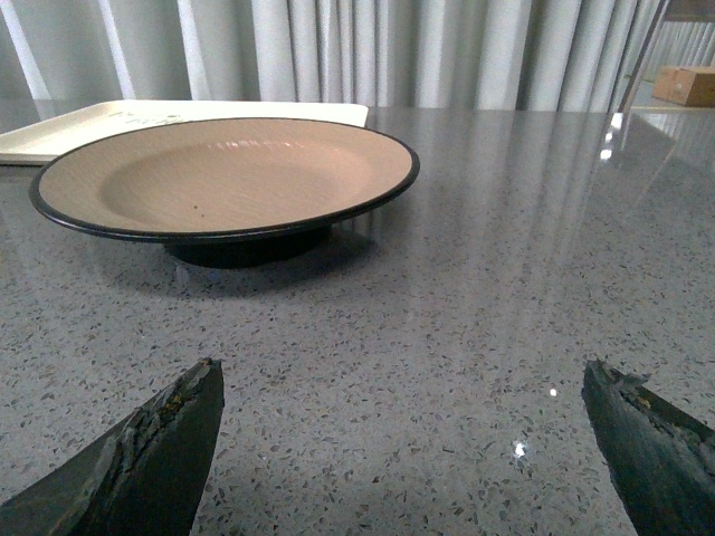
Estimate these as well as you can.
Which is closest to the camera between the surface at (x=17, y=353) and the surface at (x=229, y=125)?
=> Should be the surface at (x=17, y=353).
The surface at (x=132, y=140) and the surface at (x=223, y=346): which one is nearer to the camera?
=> It's the surface at (x=223, y=346).
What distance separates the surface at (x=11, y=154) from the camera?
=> It's roughly 42.2 centimeters from the lens.
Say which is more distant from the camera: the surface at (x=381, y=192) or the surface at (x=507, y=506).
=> I'd go with the surface at (x=381, y=192).
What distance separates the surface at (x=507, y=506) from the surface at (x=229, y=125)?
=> Roughly 33.0 centimeters.
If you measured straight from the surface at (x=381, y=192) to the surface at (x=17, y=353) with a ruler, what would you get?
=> About 18.3 centimeters.
